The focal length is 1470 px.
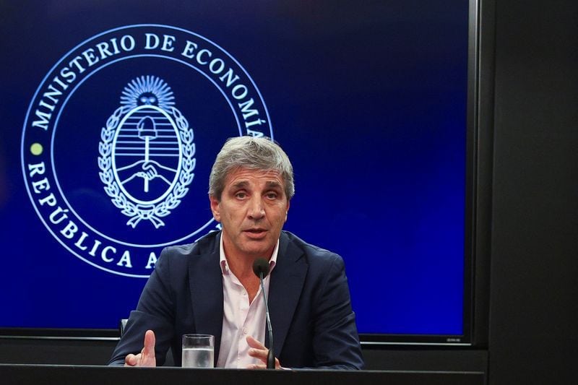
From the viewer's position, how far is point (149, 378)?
2.51 metres

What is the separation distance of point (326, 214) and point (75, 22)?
4.77 feet

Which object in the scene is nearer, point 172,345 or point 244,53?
point 172,345

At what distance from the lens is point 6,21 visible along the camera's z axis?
674 centimetres

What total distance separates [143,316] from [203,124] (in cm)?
206

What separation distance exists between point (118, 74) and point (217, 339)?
229 cm

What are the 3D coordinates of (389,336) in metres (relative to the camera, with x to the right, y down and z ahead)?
(0.45, 0.65, 6.58)

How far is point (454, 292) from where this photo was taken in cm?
661

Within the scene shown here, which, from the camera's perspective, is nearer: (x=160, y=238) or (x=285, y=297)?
(x=285, y=297)

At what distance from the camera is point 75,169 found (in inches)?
264

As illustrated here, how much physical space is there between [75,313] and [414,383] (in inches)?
170

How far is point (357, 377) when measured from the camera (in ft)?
8.36

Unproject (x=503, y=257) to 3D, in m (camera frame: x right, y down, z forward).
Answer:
(0.96, 0.29, 6.57)

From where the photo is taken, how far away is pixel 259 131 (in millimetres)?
6717

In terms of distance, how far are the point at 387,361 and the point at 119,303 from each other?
124cm

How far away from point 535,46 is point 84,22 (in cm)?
206

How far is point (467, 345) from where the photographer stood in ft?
21.5

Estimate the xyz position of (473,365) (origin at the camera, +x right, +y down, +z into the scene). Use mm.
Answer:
(824, 774, 6551)

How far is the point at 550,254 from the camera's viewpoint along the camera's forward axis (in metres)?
6.57

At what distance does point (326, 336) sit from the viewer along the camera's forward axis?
15.5ft

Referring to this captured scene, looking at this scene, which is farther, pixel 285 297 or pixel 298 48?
pixel 298 48
